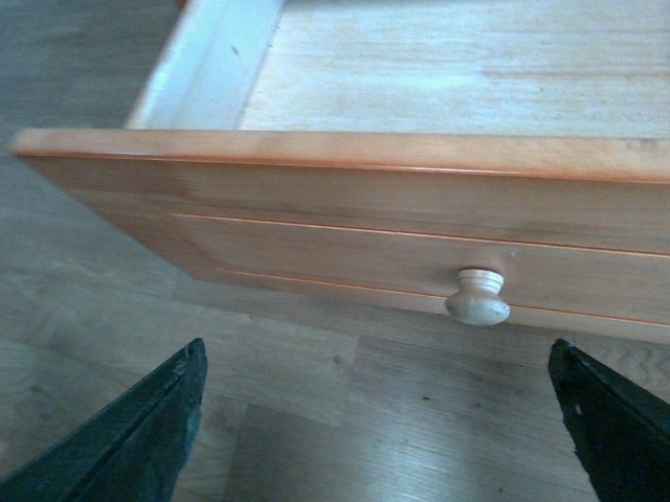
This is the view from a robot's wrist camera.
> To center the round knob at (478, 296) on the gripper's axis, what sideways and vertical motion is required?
The sideways and vertical offset from the gripper's axis to the round knob at (478, 296) is 48 mm right and 25 mm down.
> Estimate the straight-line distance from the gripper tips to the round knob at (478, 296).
Measured at the fingertips, my distance to the round knob at (478, 296) is 79 mm.
